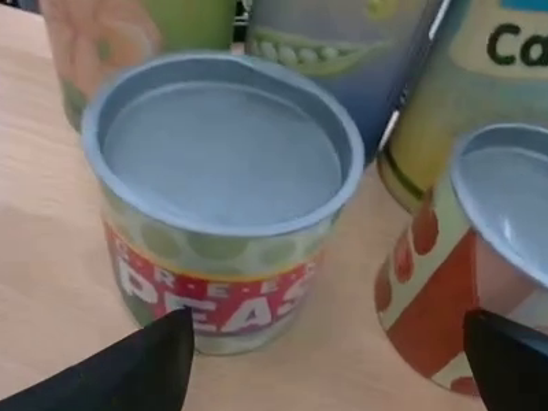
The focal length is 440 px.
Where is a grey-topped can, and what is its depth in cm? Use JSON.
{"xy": [222, 143], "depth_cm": 10.6}
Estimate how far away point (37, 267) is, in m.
0.136
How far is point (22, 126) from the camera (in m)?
0.169
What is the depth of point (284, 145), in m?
0.109
